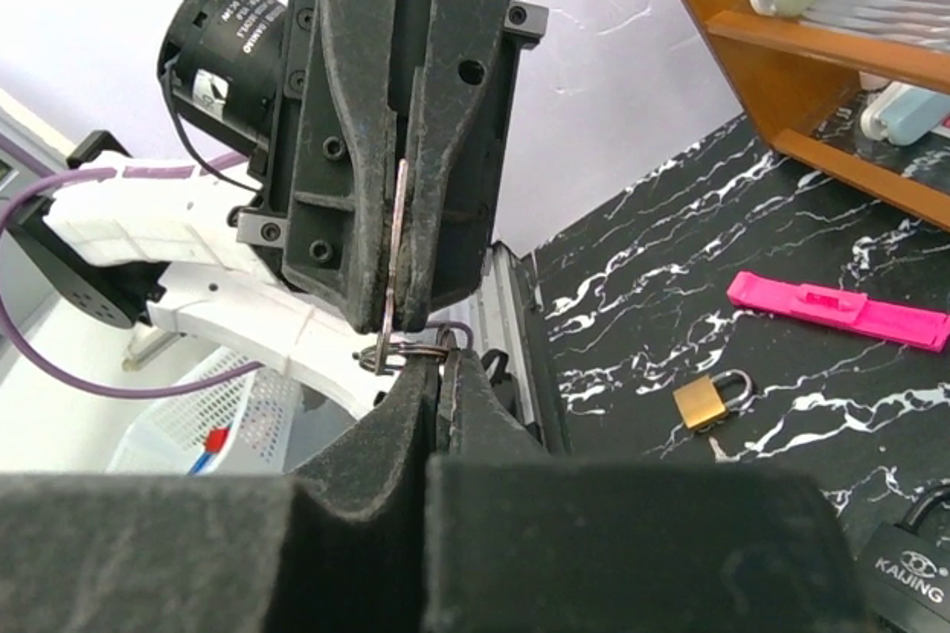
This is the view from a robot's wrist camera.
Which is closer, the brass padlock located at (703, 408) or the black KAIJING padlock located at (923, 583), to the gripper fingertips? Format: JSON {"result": "black KAIJING padlock"}
